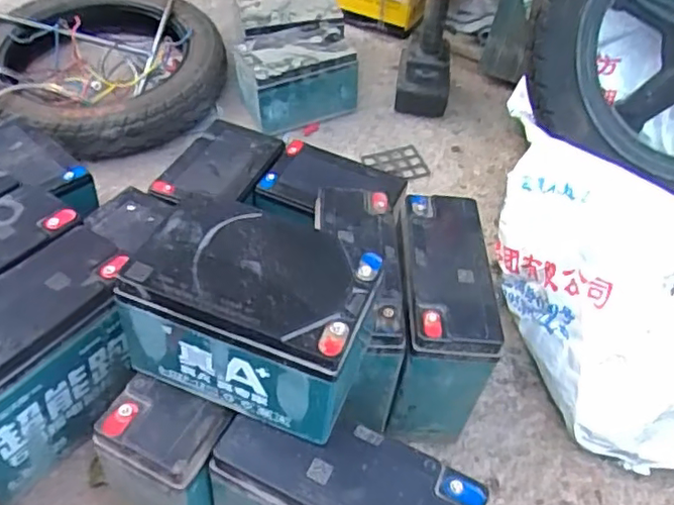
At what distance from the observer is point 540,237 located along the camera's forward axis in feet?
2.19

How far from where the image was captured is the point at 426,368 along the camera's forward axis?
53.2 centimetres

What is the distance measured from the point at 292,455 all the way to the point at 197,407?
0.241ft

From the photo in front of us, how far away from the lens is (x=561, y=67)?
26.24 inches

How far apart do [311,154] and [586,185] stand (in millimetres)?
316

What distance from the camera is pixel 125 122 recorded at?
2.719 ft

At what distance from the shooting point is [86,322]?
50.2cm

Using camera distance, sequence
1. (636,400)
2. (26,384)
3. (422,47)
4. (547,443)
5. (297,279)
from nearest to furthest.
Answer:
(297,279) → (26,384) → (636,400) → (547,443) → (422,47)

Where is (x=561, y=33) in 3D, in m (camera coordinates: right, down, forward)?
(0.231, -0.225, 0.658)

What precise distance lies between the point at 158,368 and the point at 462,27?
95.4 centimetres

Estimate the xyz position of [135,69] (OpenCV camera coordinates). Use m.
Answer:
(-0.302, -0.274, 0.957)

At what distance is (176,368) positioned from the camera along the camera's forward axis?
430 millimetres

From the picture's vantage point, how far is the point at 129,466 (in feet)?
1.40

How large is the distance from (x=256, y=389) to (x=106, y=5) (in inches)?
32.24

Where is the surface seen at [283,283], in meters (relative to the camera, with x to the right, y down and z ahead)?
(-0.034, 0.019, 0.399)

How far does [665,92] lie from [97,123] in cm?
66.0

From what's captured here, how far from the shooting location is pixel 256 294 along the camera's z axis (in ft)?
1.29

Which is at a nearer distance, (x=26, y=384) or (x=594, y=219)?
(x=26, y=384)

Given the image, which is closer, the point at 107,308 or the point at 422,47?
the point at 107,308

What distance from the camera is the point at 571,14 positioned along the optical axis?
0.65 m

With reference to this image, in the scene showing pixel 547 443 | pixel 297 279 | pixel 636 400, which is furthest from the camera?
pixel 547 443

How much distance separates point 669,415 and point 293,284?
40.2 cm
